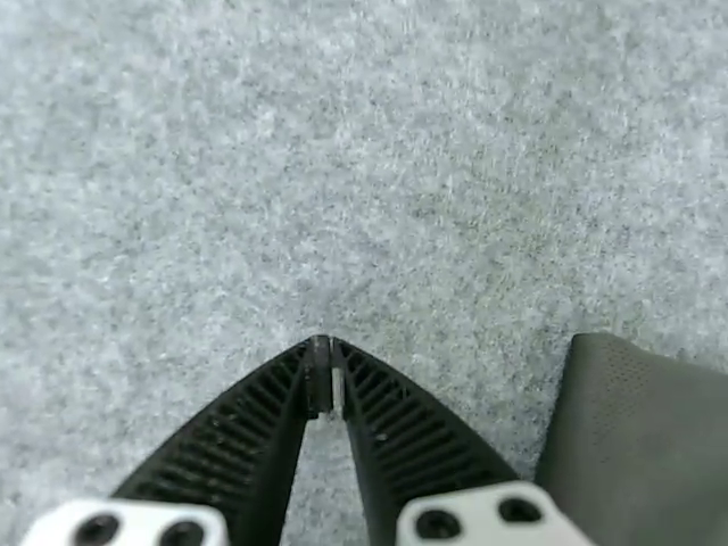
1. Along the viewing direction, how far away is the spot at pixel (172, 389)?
120 millimeters.
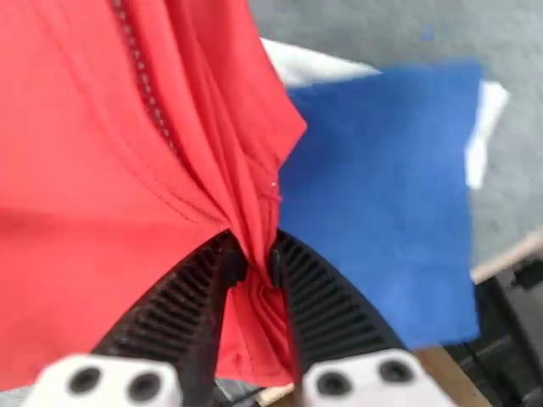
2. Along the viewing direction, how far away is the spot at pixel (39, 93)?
150 millimeters.
